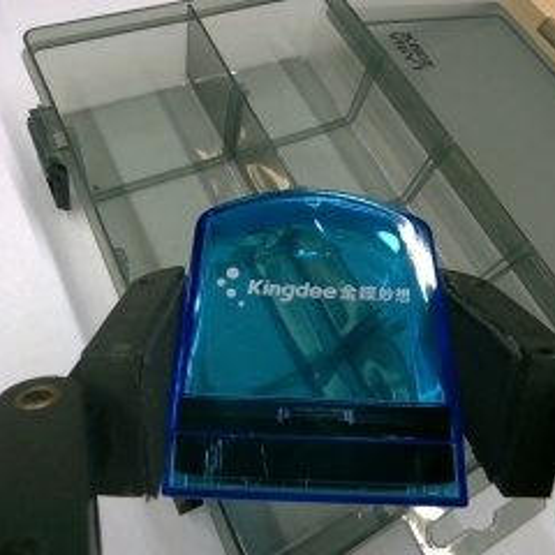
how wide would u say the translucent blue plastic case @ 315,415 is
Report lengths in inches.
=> Roughly 1.7in.
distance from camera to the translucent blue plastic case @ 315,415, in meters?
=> Approximately 0.074m.
